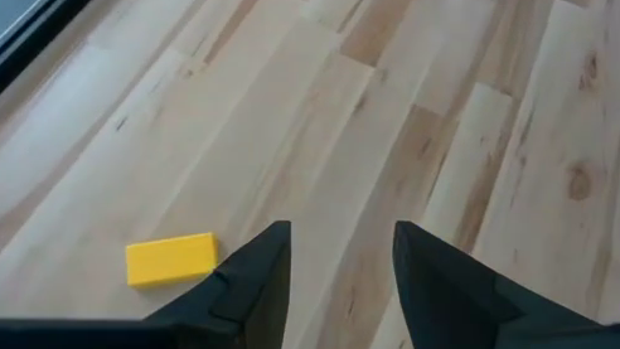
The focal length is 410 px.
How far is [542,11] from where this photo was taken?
16.04 inches

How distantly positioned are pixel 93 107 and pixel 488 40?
1.200 feet

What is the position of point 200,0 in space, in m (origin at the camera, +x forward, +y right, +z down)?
(0.396, -0.106, -0.170)

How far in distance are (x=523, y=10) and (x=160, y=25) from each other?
35.8cm

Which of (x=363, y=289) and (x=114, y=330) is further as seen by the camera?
(x=363, y=289)

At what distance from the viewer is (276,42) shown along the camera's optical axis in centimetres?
38.0

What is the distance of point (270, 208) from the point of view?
319 millimetres

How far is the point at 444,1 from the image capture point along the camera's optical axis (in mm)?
408

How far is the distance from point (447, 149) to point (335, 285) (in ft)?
0.488

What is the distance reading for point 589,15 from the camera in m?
0.408

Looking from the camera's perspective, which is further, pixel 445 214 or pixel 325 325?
pixel 445 214

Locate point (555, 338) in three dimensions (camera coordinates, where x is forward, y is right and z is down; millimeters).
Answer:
(50, 30, 20)

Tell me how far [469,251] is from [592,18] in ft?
0.945

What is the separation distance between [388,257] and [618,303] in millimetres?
174

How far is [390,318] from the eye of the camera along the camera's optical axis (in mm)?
294

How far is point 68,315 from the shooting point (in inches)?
11.22

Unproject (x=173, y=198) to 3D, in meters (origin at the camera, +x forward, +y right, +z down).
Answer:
(0.319, -0.107, 0.019)

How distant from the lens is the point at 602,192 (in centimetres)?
33.4

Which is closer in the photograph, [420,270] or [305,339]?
[420,270]

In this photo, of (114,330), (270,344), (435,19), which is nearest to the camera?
(114,330)

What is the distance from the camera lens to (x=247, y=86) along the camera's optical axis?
0.361 metres

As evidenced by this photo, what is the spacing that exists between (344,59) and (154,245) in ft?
0.748

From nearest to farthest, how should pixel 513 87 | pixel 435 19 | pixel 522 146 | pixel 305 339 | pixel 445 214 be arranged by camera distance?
1. pixel 305 339
2. pixel 445 214
3. pixel 522 146
4. pixel 513 87
5. pixel 435 19
